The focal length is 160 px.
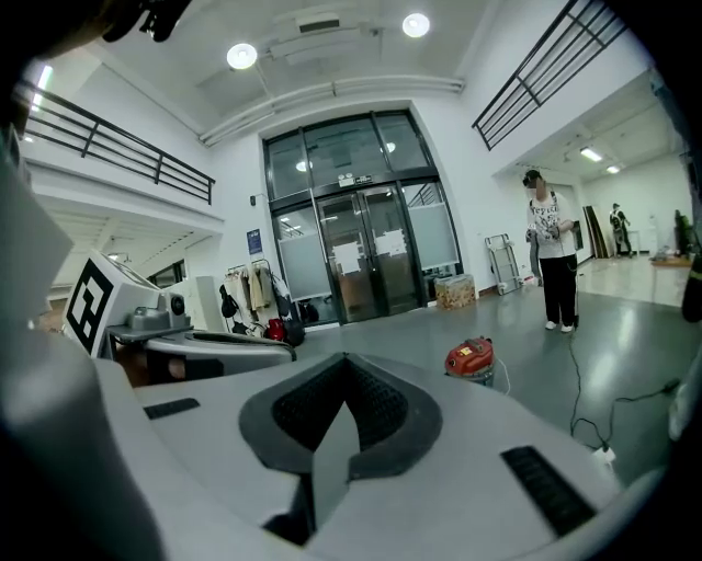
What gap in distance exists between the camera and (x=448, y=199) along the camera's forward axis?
9.580ft

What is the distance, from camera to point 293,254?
324.0cm

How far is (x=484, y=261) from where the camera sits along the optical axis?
270.8 centimetres

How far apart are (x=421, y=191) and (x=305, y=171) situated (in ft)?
8.248

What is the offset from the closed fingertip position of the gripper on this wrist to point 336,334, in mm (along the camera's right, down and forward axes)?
(-174, 1004, 2689)

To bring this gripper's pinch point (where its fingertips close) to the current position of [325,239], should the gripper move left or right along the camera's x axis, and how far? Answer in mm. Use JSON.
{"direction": "left", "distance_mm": 408}

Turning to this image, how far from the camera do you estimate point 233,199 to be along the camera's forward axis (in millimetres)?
2915

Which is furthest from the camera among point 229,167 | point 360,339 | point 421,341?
point 229,167

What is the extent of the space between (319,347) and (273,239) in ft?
7.337

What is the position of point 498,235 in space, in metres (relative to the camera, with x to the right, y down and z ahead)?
(3.083, -0.793, 2.648)

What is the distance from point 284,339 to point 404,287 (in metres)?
2.373

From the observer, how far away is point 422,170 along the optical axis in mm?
2943

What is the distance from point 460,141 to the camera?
2.592m

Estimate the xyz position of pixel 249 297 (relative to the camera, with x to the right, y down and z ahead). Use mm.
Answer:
(-1678, 407, 2641)

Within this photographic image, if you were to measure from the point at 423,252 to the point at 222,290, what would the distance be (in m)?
3.992

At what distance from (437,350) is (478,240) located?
7.943 feet

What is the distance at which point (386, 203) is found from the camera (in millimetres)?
3074

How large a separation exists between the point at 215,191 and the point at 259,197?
125.1cm

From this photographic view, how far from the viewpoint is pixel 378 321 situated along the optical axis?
2977mm

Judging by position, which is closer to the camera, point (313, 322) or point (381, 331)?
point (381, 331)

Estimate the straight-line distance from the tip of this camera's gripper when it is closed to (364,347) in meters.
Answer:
2.219

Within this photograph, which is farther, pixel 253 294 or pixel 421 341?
pixel 253 294

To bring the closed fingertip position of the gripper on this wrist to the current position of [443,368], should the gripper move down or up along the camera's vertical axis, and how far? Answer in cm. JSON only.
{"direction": "down", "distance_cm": 81.0}

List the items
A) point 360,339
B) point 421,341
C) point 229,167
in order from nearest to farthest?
point 421,341, point 360,339, point 229,167

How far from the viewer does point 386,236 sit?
10.176ft

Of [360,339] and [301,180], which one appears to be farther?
[301,180]

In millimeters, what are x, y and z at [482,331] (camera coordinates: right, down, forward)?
(1637, 695, 1632)
